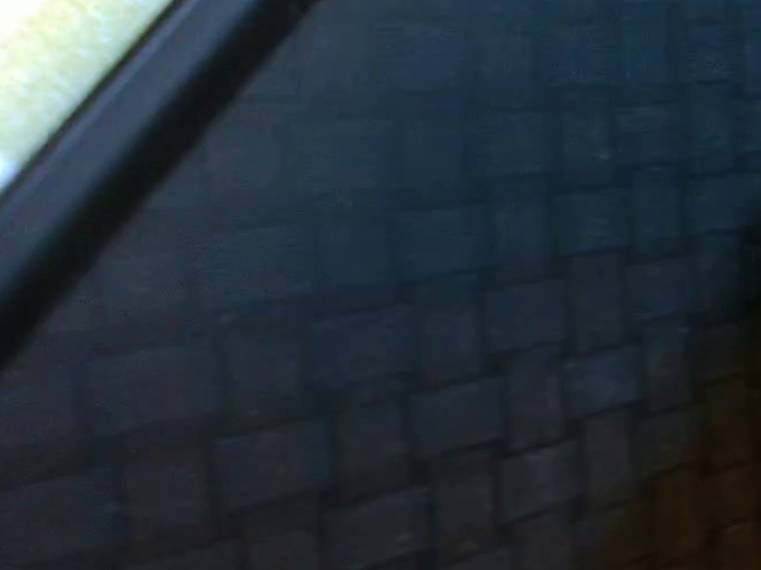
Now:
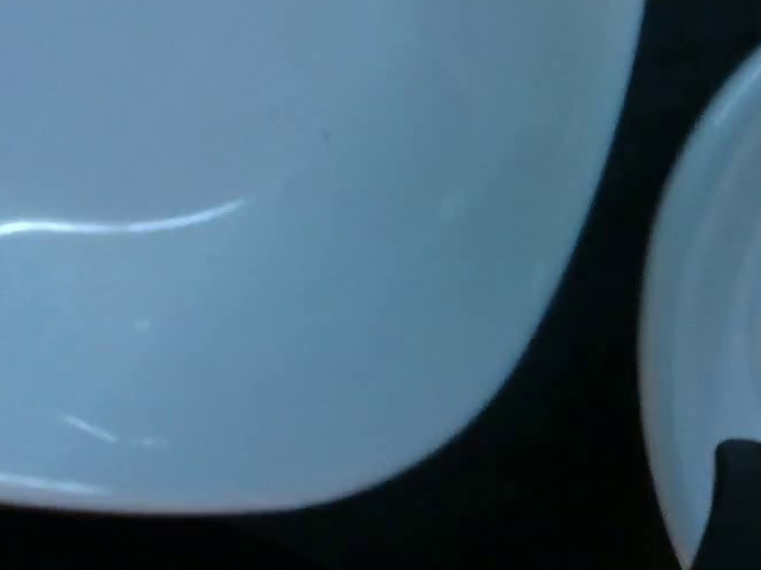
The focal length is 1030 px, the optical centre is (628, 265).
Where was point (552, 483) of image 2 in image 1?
out of view
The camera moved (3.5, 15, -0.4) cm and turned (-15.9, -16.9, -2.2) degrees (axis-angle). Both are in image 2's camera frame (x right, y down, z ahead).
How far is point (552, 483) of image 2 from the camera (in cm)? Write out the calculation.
In image 1: out of view, so can't triangulate
Depth ≈ 18.0 cm
